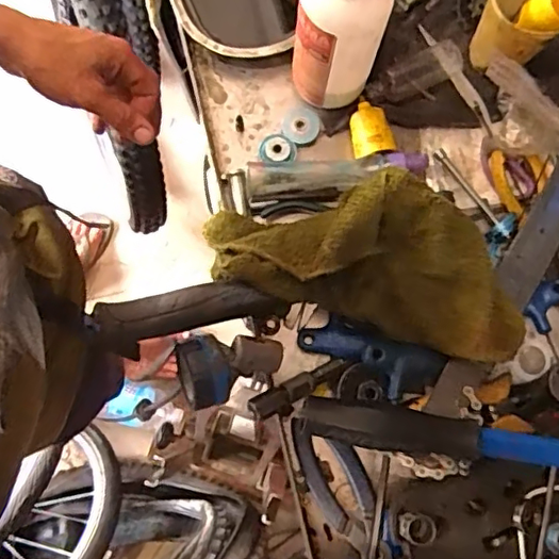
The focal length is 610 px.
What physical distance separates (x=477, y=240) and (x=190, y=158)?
1.07 metres

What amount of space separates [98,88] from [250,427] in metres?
0.80

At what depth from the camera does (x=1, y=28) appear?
1.472ft

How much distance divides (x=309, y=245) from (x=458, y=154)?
20.1 cm

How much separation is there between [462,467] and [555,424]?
0.358ft

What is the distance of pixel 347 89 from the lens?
55.4cm

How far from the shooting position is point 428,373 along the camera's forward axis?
0.55m

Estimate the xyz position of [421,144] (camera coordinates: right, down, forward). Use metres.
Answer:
(0.141, -0.135, 0.605)

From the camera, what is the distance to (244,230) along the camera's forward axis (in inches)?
21.60

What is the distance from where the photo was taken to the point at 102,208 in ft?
4.70

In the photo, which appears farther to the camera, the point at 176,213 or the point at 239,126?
the point at 176,213

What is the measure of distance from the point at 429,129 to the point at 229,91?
0.20 metres

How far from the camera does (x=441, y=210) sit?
492mm

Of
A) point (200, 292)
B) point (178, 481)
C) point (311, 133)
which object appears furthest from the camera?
point (178, 481)

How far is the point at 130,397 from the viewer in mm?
1288

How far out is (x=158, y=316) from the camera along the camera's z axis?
1.698 feet

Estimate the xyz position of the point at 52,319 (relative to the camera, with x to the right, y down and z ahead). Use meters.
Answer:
(-0.203, 0.036, 0.554)

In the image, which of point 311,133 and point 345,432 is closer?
point 345,432

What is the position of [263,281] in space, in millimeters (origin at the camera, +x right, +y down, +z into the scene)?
(-13, 1, 521)

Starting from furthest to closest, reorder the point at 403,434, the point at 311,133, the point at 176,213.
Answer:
the point at 176,213
the point at 311,133
the point at 403,434

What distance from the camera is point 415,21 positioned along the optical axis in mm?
622

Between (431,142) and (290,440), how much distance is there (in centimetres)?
31.8

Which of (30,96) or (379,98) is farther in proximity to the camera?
(30,96)
